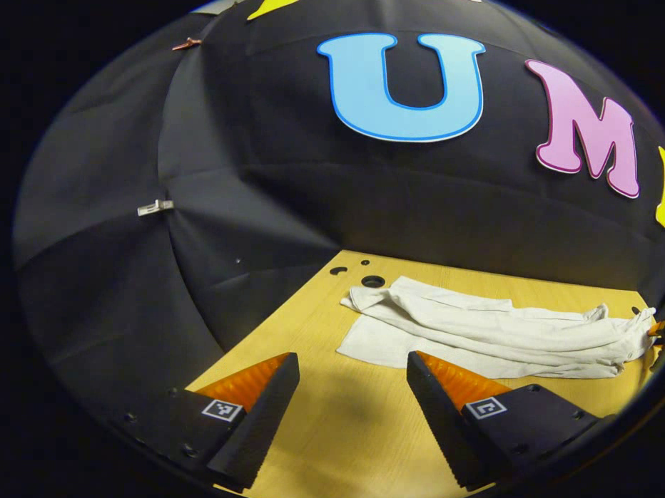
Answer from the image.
Looking at this photo, would you say the tabletop seen at column 352, row 420 is nearer to the camera than point column 256, row 119? Yes or no? yes
depth from camera for point column 163, row 212
Use m. A rough figure will do. 0.50
For the log: distance between point column 256, row 119 and the tabletop seen at column 352, row 420? Use m. A rough figure will do. 0.69
What is the distance between the camera and point column 232, row 237? Use m. A rough figure will do. 0.63
please estimate depth for point column 436, row 323
Use m. A rough figure will do. 0.36
Which sits further from the lens, point column 383, row 417 or point column 207, row 252? point column 207, row 252
